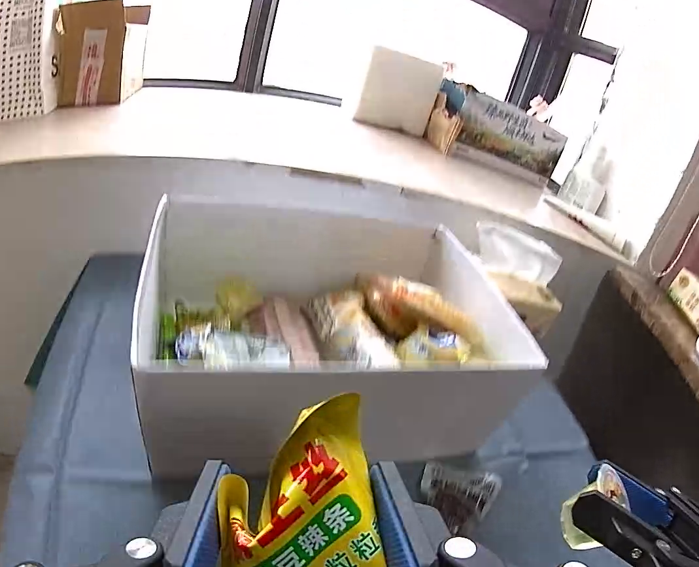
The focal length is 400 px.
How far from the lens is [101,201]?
398mm

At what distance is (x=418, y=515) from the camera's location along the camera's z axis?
0.086m

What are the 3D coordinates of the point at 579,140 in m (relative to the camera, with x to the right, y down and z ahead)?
(0.566, -0.381, 0.837)

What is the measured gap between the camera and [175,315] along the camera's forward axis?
1.174ft

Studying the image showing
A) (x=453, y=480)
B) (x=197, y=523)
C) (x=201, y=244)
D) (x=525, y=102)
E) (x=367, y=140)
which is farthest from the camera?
(x=525, y=102)

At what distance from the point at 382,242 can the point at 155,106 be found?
489 millimetres

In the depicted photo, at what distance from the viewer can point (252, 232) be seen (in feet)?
1.221

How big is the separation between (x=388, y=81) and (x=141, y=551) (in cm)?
84.8

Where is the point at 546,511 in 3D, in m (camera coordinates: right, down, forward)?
(0.197, 0.202, 0.304)

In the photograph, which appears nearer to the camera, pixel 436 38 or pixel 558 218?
pixel 558 218

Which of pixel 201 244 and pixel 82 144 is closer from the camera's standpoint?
pixel 201 244

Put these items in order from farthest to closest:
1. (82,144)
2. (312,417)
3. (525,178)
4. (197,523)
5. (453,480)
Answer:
(525,178) > (82,144) > (453,480) > (312,417) > (197,523)

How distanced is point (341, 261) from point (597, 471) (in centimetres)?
31.2

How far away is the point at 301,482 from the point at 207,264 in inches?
12.51

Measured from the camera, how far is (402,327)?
35.3cm

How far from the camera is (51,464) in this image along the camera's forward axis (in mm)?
211

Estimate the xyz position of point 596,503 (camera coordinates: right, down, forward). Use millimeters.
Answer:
(114, 89, 135)

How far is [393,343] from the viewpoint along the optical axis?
0.360m

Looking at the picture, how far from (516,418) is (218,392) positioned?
0.335 m

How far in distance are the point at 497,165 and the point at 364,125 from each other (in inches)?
12.07

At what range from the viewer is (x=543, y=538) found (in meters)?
0.278

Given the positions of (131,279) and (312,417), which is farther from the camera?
(131,279)

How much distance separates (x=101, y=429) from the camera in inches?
9.87
